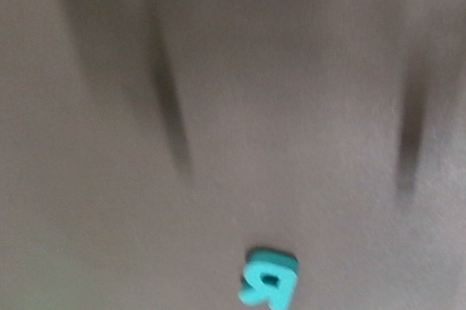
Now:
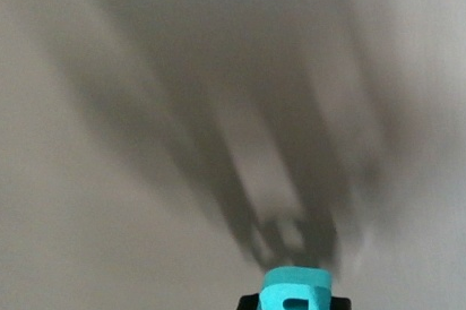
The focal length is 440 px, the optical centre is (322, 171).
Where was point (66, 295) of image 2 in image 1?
[28, 19]
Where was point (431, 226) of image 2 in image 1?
out of view
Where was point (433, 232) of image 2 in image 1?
out of view
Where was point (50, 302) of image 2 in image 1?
out of view
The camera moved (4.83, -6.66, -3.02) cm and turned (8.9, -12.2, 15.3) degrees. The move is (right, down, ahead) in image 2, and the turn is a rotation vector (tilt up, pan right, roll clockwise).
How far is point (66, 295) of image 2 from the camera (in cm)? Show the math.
Match in image 1: (28, 19)
Lens distortion: small
Corrected for the turn = (28, 19) rotated by (-8.9, 12.2, -15.3) degrees = (137, 163)
Parallax in y = 163 - 295 = -132 px
Pixels from centre = 163 - 171 = -8 px
Depth = (focal length · move down - pixels from centre · move ahead) / parallax = (440 · (-6.66) - (-8) · (-3.02)) / (-132) = (-2930.4 - 24.16) / (-132) = -2954.56 / (-132) = 22.4 cm
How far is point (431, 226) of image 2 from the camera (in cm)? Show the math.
Match in image 1: out of view, so can't triangulate
Depth by eye ≈ 16.1 cm
